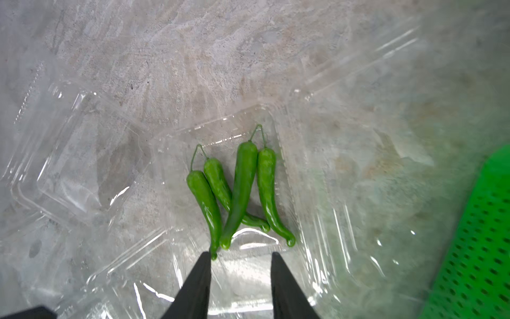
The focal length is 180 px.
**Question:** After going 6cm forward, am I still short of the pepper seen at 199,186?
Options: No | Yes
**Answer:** Yes

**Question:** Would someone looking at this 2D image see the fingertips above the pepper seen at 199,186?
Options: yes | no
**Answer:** no

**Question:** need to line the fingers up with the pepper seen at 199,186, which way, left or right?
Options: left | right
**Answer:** left

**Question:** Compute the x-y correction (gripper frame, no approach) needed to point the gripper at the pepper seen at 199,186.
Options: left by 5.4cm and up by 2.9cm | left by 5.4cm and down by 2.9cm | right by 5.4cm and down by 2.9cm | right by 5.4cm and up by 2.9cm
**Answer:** left by 5.4cm and down by 2.9cm

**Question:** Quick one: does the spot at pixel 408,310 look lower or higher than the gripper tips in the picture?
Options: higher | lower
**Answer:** lower

